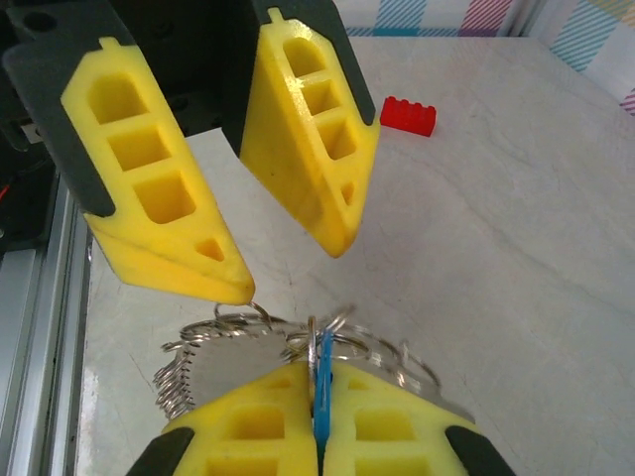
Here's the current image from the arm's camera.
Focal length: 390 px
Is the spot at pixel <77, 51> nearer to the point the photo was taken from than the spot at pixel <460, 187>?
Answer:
Yes.
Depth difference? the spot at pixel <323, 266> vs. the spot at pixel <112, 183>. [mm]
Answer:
Approximately 248 millimeters.
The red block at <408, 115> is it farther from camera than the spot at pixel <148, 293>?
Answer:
Yes.
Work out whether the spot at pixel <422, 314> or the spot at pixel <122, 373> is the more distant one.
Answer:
The spot at pixel <422, 314>.
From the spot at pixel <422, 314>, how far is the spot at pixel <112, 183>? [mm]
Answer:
Approximately 273 millimeters.
